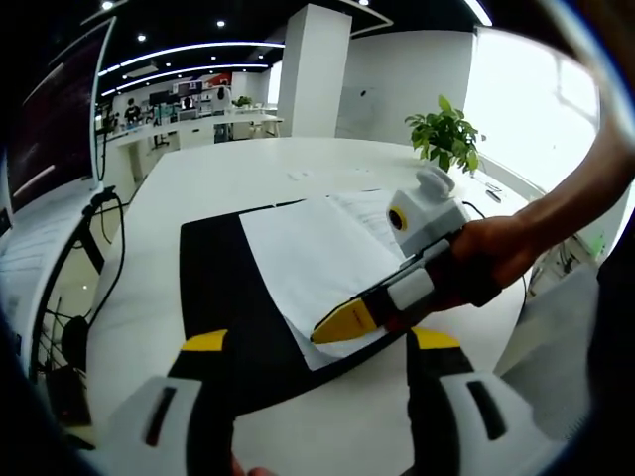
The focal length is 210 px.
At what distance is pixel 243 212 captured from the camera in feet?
1.214

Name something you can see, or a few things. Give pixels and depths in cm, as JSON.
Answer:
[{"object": "blank white page", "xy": [317, 258], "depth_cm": 28.9}]

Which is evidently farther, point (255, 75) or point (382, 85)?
point (255, 75)

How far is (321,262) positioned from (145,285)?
25.4 cm

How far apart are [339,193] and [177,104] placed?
18.596 ft

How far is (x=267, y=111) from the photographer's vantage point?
14.598 ft

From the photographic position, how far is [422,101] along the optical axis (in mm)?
2077

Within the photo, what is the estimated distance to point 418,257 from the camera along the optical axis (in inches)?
6.82

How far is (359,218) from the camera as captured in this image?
0.379 meters

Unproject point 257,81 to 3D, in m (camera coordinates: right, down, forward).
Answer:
(-2.124, -5.331, 5.415)

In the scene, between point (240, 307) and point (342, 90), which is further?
point (342, 90)

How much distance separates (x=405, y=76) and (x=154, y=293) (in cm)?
334.2

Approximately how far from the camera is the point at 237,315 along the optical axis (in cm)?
20.3

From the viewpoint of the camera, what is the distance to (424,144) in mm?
792

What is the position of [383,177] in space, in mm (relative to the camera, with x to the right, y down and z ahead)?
(207, -200, 639)

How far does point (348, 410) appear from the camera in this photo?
5.38 inches

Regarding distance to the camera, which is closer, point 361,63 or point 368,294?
point 368,294

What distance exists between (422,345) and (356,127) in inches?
142.88
